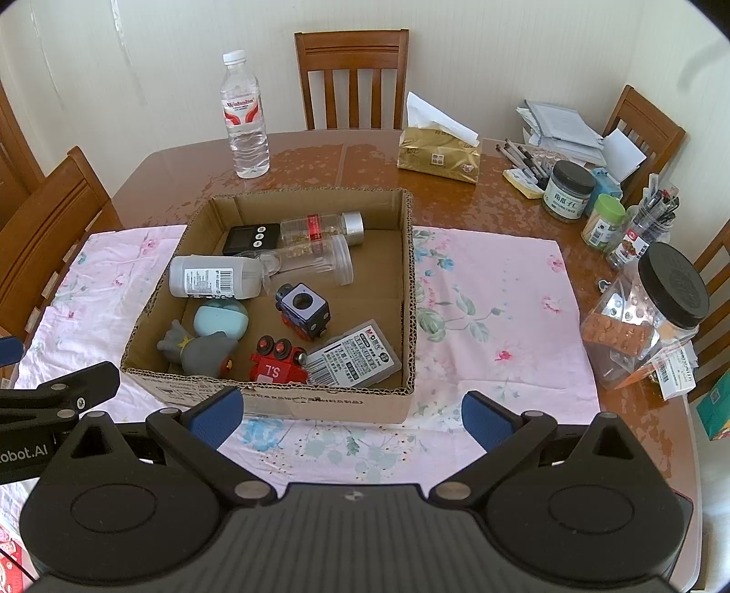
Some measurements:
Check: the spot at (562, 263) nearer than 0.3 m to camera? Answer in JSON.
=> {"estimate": false}
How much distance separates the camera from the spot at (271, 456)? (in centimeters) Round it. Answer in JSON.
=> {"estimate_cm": 28}
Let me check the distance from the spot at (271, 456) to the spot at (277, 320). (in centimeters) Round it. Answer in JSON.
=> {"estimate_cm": 13}
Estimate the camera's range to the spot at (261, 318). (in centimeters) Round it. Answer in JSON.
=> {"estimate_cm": 34}
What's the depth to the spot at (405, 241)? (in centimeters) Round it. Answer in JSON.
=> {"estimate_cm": 34}
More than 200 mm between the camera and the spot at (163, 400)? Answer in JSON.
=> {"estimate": true}
